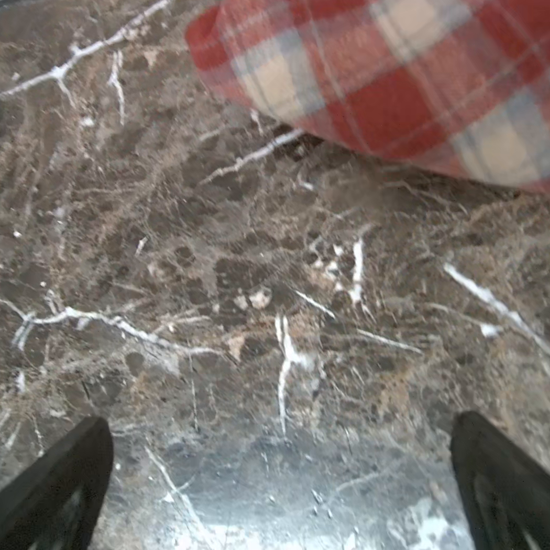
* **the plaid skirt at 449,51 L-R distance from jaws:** Right: 9.5cm
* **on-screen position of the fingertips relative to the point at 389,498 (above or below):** Above
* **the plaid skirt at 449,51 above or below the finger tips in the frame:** Above
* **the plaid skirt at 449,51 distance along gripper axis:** 15.4cm
